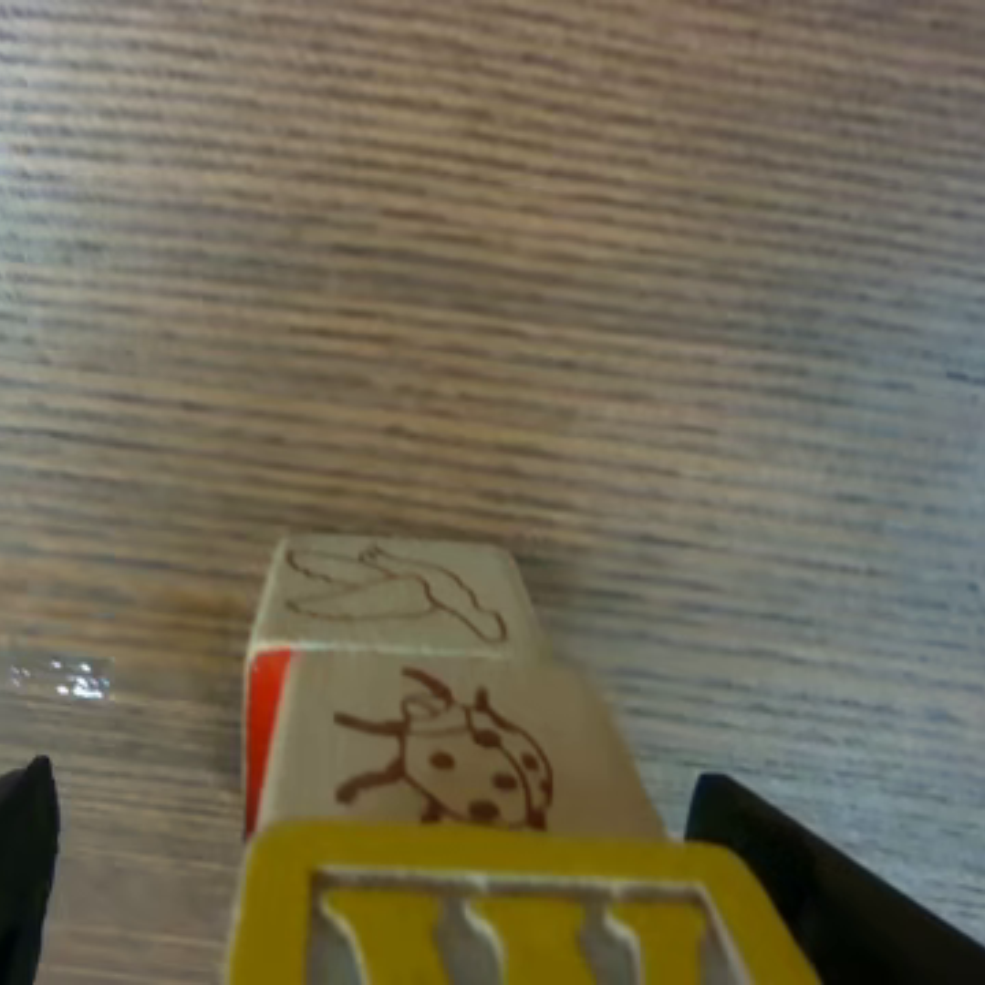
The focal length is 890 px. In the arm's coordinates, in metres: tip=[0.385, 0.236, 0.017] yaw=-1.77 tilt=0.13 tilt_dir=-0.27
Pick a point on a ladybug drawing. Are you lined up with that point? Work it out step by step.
Ladybug drawing: at (471, 762)
Spot straight below the gripper: (367, 689)
Gap right in the image ≈ 0.008 m
Gap up in the image ≈ 0.019 m (measured in the arm's xy plane; from this camera angle, the point appears below the landing spot)
Image right, in the arm's axes = (cos(yaw), sin(yaw)) = (cos(-1.77), sin(-1.77)) = (-0.198, -0.980)
Image up, in the arm's axes = (-sin(yaw), cos(yaw)) = (0.980, -0.198)
Move = gap right * image right + gap up * image up = 0.008 * (-0.198, -0.980) + 0.019 * (0.980, -0.198) = (0.017, -0.012) m
New position = tip + move = (0.385, 0.236) + (0.017, -0.012) = (0.402, 0.224) m
Length of the move = sqrt(0.017^2 + (-0.012)^2) = 0.021 m
Lined up (within 0.02 m)? 0.021 >= 0.02, so no
